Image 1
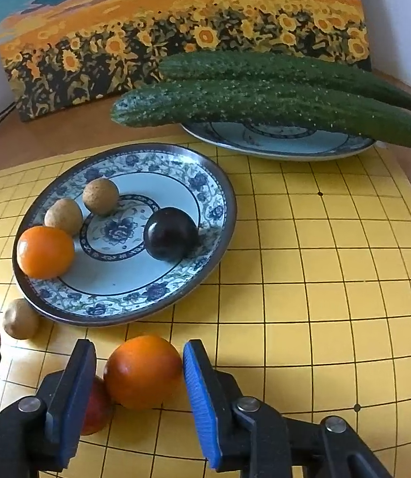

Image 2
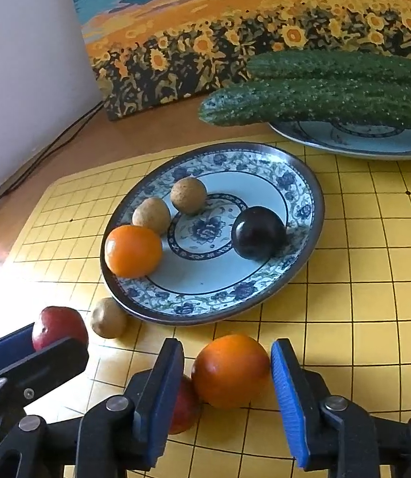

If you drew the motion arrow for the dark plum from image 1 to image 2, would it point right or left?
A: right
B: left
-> A
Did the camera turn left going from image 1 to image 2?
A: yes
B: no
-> A
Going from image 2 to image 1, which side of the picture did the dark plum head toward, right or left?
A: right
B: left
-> B
